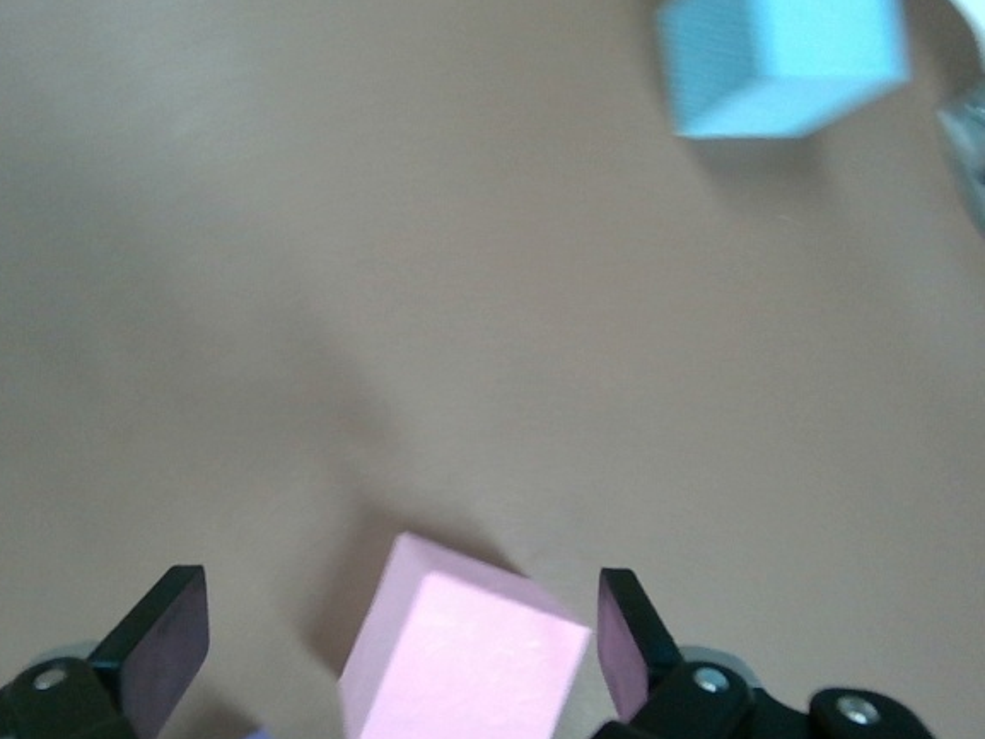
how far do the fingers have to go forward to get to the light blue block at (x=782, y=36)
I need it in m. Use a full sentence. The forward distance from the fingertips along the gripper's axis to the light blue block at (x=782, y=36) is 0.099 meters.
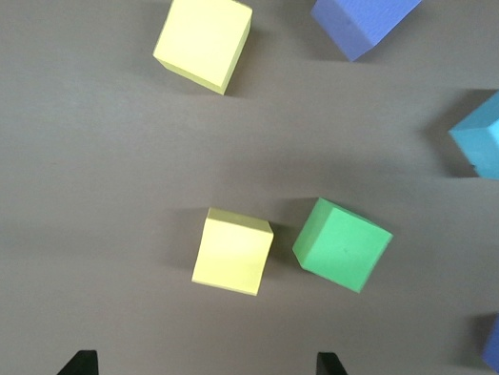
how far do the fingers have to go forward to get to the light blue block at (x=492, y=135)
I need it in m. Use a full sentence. The forward distance from the fingertips along the gripper's axis to the light blue block at (x=492, y=135) is 0.157 meters.
